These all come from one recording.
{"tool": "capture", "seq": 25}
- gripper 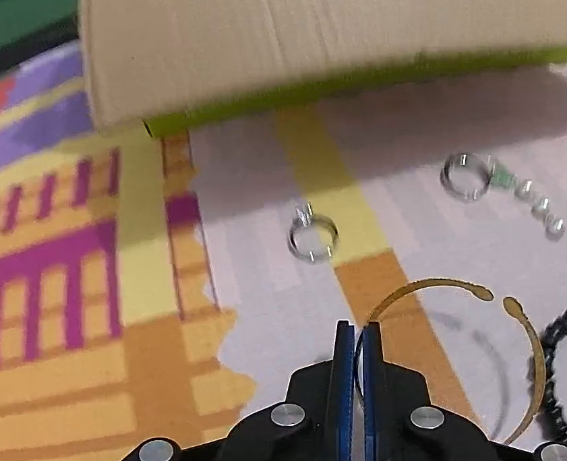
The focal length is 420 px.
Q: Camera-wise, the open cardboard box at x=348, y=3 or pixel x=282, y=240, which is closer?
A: open cardboard box at x=348, y=3
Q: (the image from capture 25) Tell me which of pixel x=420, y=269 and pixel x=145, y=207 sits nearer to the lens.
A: pixel x=420, y=269
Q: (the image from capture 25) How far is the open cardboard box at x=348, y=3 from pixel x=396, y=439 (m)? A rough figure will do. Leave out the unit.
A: 0.14
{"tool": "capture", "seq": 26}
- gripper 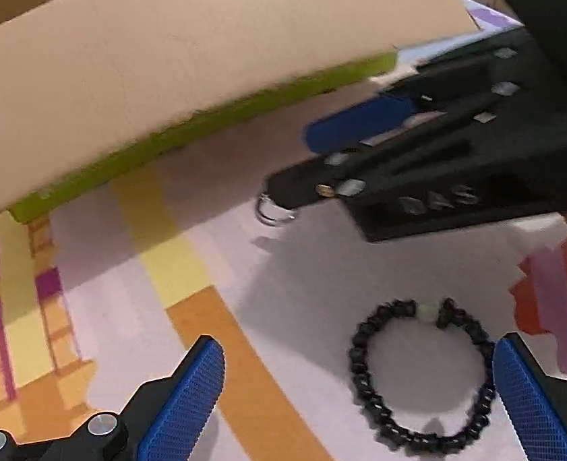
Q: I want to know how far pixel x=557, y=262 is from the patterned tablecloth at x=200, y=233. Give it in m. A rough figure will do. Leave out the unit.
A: 0.19
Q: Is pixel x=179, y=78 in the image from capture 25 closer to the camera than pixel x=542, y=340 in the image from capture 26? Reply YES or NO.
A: YES
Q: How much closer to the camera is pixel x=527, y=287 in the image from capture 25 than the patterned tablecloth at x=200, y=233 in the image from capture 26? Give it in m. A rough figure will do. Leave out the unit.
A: 0.07
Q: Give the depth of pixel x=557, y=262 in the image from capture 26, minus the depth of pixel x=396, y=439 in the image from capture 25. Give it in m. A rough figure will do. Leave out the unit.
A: 0.11
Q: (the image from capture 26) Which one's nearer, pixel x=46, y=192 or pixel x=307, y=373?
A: pixel x=307, y=373
